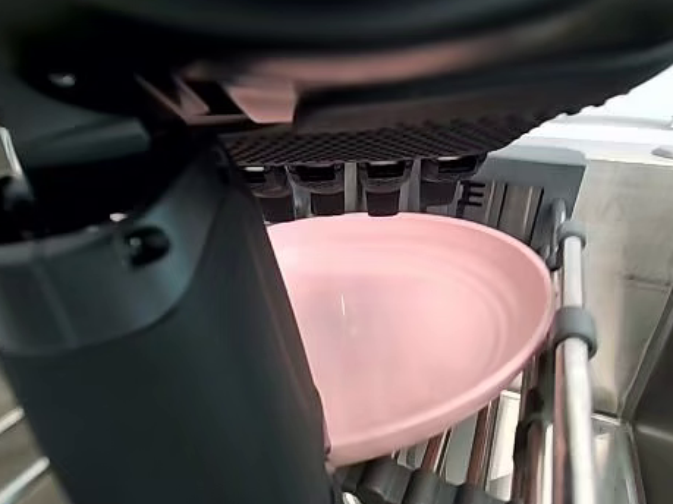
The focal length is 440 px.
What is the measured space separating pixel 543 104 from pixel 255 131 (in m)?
0.04

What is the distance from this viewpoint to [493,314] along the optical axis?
0.661 feet

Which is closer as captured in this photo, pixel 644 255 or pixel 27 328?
pixel 27 328

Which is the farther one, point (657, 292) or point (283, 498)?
point (657, 292)

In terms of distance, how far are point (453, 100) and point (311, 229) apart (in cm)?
23.5

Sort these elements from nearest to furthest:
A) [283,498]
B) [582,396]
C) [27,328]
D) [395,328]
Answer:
[27,328]
[283,498]
[582,396]
[395,328]

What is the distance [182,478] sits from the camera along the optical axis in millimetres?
57

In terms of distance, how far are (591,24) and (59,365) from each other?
66 millimetres

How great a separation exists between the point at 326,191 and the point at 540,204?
0.18 metres

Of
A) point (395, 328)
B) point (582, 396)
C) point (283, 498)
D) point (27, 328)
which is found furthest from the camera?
point (395, 328)

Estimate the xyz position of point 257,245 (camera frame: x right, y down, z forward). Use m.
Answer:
(-0.012, -0.001, 0.066)

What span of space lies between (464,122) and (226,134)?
3.4cm

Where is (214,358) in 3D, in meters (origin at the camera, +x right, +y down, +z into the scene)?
(-0.015, 0.013, 0.054)

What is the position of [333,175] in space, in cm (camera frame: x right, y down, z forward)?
(-0.1, -2.3, 13.3)

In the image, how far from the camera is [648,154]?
27.6 centimetres

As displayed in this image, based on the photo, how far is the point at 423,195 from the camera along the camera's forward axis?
0.14 m

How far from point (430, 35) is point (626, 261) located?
28.9 centimetres

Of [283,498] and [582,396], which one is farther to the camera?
[582,396]

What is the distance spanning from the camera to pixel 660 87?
364 mm

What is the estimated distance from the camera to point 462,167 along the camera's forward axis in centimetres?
11.4

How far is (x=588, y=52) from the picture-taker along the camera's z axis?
0.05 metres

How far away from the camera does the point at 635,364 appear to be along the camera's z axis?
0.956 feet

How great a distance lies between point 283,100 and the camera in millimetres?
55
